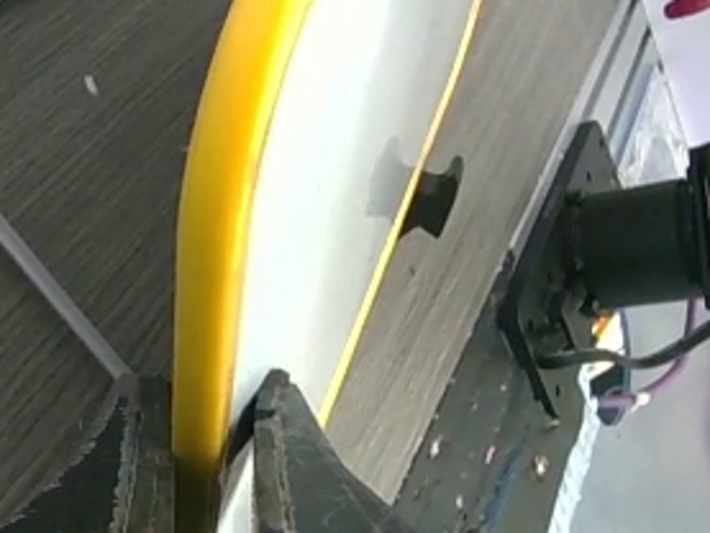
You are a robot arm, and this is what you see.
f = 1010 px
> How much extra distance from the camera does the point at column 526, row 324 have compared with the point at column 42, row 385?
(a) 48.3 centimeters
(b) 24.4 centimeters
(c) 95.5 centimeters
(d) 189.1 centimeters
b
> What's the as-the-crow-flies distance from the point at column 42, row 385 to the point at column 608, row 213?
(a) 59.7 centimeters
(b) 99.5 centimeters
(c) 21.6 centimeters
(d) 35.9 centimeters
d
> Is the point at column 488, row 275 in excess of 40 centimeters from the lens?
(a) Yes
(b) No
a
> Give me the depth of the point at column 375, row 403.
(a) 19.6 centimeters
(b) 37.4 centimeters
b
